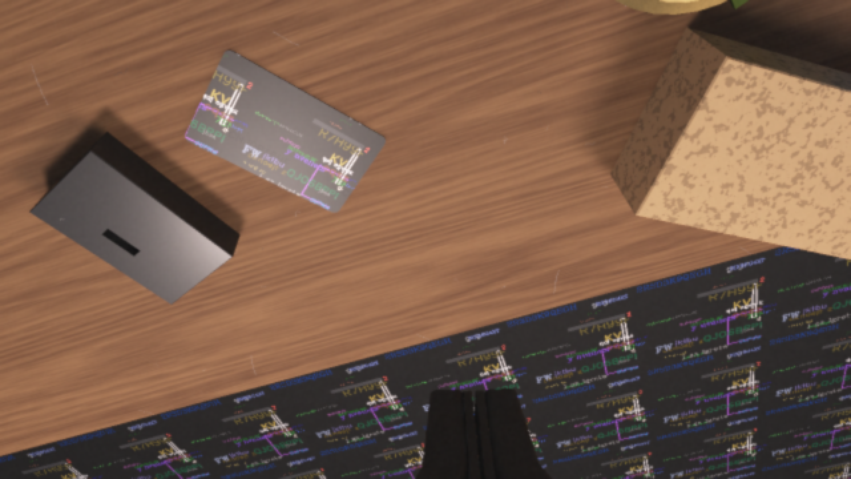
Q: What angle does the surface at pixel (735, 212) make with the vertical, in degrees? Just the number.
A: 90
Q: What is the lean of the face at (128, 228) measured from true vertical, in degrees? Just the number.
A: 90
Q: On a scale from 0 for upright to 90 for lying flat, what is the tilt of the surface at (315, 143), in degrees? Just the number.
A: 90
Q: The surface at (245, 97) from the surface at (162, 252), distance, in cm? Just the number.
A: 9
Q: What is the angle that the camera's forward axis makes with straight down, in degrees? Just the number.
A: 37
